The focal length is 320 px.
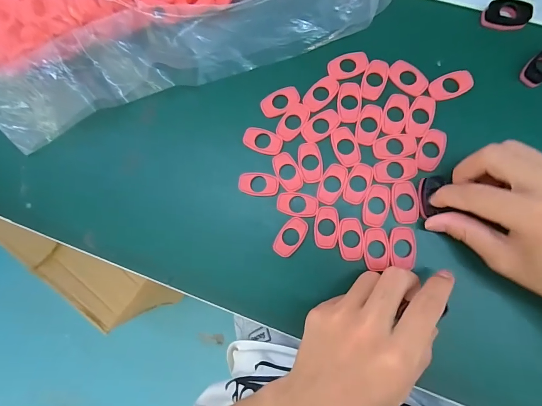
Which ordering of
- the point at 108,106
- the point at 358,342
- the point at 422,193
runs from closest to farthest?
the point at 358,342 → the point at 422,193 → the point at 108,106

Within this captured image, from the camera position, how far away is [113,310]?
0.65 meters

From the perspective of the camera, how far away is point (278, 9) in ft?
0.91

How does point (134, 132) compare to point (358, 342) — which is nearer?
point (358, 342)

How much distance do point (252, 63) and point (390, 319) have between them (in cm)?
22.3

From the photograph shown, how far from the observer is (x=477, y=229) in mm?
213

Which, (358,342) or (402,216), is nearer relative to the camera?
(358,342)

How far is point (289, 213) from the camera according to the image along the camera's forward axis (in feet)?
0.83

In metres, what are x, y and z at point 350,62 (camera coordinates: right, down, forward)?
(0.064, -0.113, 0.262)

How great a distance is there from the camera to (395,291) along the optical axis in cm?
20.1

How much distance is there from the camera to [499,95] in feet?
0.83

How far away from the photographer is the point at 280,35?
0.902ft

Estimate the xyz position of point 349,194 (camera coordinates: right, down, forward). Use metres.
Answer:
(0.061, -0.006, 0.251)

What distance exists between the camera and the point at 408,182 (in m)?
0.25

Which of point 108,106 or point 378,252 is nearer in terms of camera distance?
point 378,252

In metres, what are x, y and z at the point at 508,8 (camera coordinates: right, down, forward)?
(0.183, -0.150, 0.250)

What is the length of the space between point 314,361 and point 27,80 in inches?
11.69

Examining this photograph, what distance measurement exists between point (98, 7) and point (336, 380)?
1.043 feet

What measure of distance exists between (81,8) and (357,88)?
0.22 metres

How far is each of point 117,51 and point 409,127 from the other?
9.49 inches

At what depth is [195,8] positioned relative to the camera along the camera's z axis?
27.0 cm

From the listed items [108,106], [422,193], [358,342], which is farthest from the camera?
[108,106]

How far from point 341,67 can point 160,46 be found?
0.498 feet
